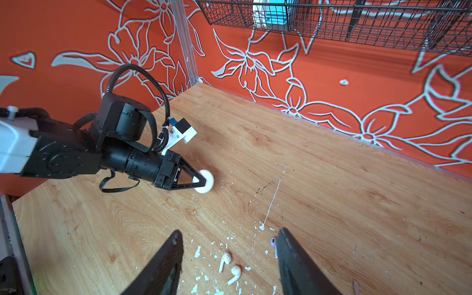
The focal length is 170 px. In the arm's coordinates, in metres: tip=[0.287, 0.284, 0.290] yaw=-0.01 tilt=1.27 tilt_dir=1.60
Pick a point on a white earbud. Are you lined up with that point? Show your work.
White earbud: pixel (236, 269)
Spot straight below the gripper: below the image
Gap right in the image ≈ -0.012 m
Gap up in the image ≈ 0.033 m
Image right, in the arm's axes = (cos(yaw), sin(yaw)) = (cos(-0.01), sin(-0.01)) = (1.000, -0.010)
Image up, in the arm's axes = (-sin(yaw), cos(yaw)) = (0.010, 1.000)
Move = gap right × image right + gap up × image up = -0.012 × (1.000, -0.010) + 0.033 × (0.010, 1.000) = (-0.012, 0.033) m
Goal = tip + move = (0.287, 0.284) + (-0.012, 0.033) = (0.275, 0.317) m
Length of the move = √((-0.012)² + 0.033²) = 0.035 m
Lined up (within 0.02 m)? 0.035 ≥ 0.02, so no
